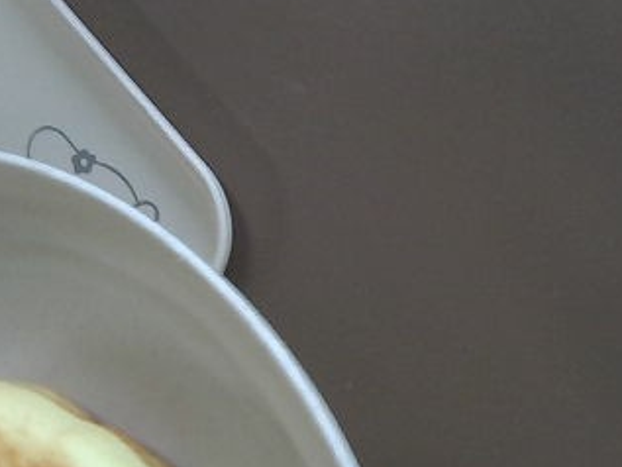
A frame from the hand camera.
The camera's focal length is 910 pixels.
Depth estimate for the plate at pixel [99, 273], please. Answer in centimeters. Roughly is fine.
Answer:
About 18 cm.
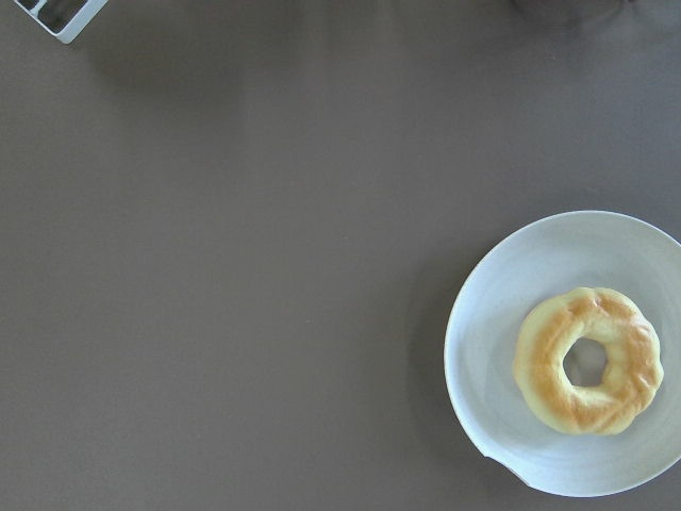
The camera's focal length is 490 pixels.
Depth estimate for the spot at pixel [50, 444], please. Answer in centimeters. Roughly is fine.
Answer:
About 35 cm.
